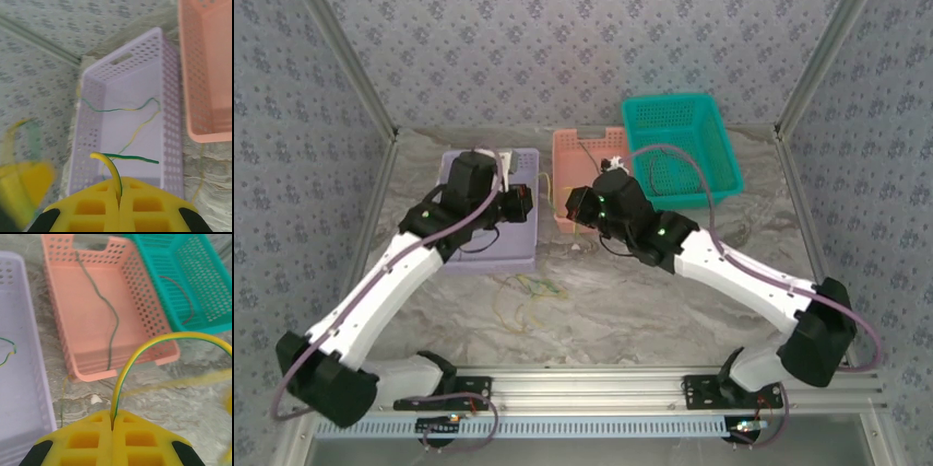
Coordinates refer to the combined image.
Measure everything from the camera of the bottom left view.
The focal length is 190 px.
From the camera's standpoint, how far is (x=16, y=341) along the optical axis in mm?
330

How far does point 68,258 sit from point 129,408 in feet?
1.131

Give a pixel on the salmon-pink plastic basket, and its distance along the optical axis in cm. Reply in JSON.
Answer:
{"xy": [78, 315], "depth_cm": 39.9}

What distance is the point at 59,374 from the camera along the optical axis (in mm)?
343

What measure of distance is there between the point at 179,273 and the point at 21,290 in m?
0.472

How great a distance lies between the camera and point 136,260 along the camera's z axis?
16.92 inches

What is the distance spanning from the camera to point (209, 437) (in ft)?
1.400

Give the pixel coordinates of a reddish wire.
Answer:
(191,306)

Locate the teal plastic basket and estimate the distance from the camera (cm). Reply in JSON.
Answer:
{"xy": [204, 278], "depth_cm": 55.0}

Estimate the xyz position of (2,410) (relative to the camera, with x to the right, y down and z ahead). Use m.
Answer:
(-0.177, 0.094, 0.287)

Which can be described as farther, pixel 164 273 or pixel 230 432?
pixel 164 273

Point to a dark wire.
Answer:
(115, 314)

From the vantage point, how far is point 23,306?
35.4 centimetres

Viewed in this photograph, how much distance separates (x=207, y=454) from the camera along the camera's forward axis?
0.409m

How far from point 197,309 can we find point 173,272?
0.136 m

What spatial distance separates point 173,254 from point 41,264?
0.417m

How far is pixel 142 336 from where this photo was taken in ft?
1.464

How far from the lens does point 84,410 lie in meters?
0.339

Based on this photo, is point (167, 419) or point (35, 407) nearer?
point (35, 407)

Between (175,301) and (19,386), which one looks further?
(175,301)

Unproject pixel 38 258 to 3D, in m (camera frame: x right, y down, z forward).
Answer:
(-0.174, -0.205, 0.416)
